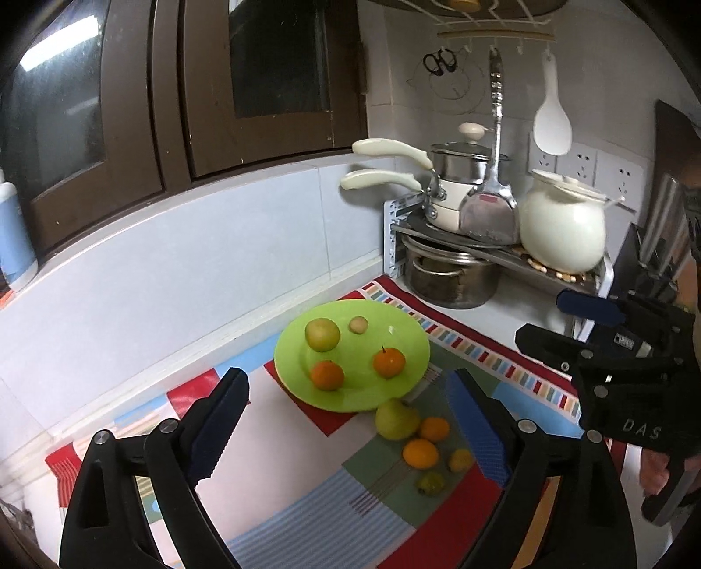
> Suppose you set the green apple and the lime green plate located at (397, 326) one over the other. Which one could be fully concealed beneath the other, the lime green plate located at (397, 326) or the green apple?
The green apple
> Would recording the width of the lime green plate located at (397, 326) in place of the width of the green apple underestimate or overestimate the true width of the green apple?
Overestimate
